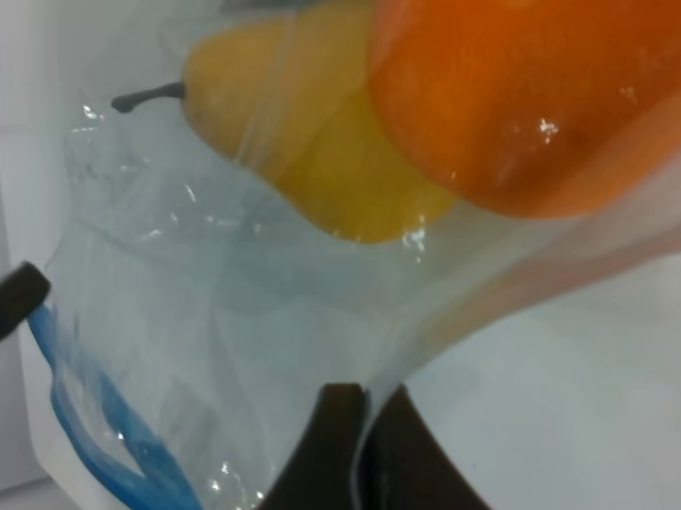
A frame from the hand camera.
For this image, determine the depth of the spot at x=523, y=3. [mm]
The camera is 139 millimeters from the spot at x=523, y=3.
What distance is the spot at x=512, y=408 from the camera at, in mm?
221 millimeters or so.
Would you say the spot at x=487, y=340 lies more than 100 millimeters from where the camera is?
Yes.
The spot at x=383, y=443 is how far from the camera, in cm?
Approximately 9.6 centimeters.
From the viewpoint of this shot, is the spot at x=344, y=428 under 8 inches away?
Yes.
